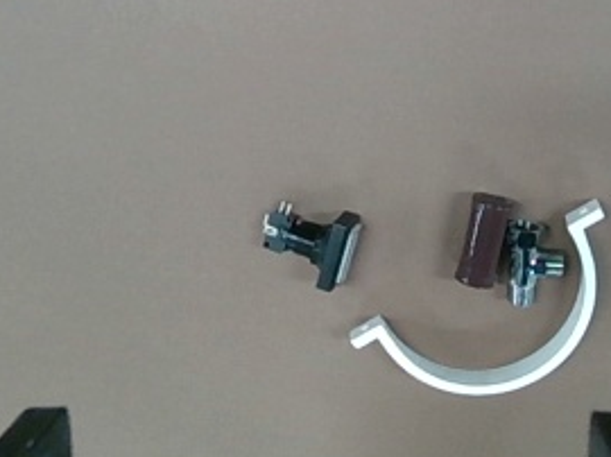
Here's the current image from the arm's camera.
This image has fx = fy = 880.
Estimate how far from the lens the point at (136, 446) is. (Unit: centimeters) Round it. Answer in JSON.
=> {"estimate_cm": 70}
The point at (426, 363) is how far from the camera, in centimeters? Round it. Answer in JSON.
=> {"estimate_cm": 64}
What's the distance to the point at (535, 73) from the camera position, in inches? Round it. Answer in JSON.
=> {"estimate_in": 23}
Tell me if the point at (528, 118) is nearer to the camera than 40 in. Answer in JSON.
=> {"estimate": true}
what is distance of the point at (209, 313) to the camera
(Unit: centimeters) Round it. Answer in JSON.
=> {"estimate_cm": 66}
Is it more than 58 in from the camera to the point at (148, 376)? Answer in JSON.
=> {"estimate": false}
